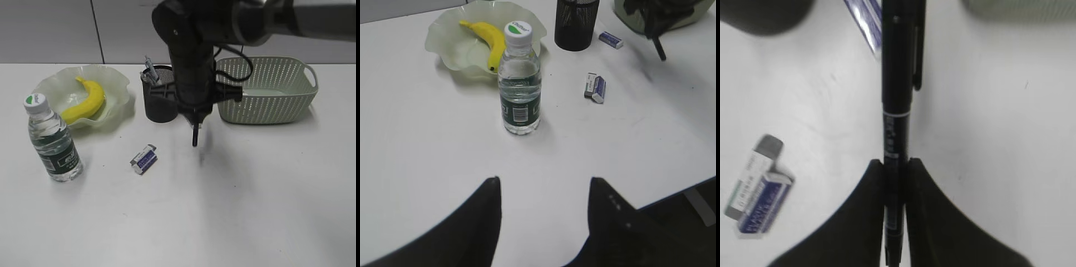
Input: How far does the white desk near (998, 139) lie from the point of view of this shot? I need it in inches.
Output: Around 8.2 inches
Input: What's the as-the-crow-flies distance from the eraser near (759, 192) to the white desk near (998, 139)? I need it in inches.
Output: Around 6.9 inches
Input: Would you say the black pen near (897, 111) or the eraser near (759, 192) is farther from the camera?
Output: The eraser
